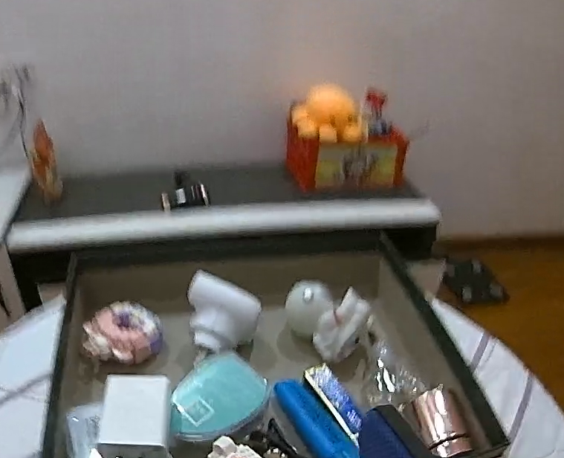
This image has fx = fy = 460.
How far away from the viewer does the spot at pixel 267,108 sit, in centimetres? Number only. 138.4
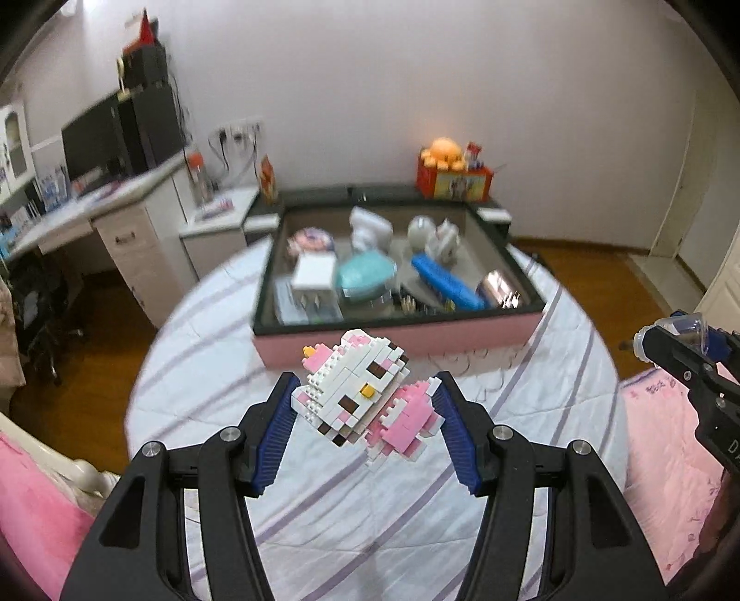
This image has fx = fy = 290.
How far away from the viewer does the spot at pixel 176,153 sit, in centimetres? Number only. 95.6
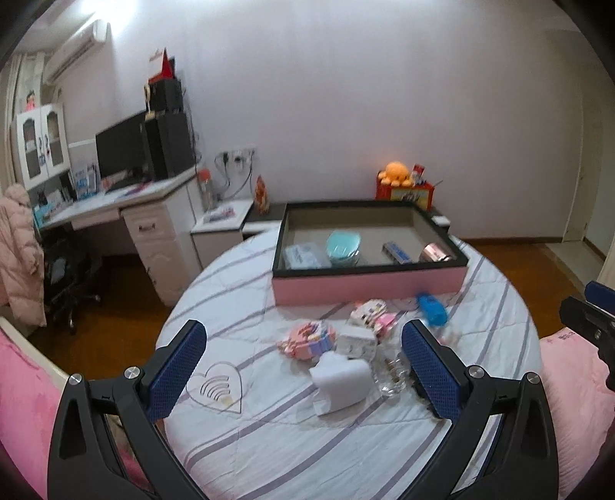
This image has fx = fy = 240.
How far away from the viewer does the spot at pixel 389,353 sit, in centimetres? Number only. 22.1
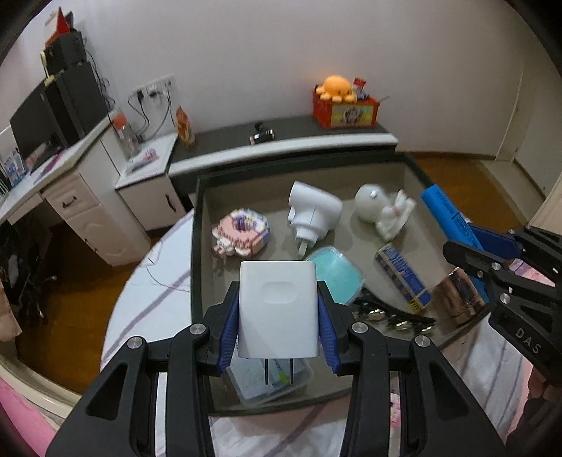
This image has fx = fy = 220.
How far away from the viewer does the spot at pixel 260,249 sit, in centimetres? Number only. 22.6
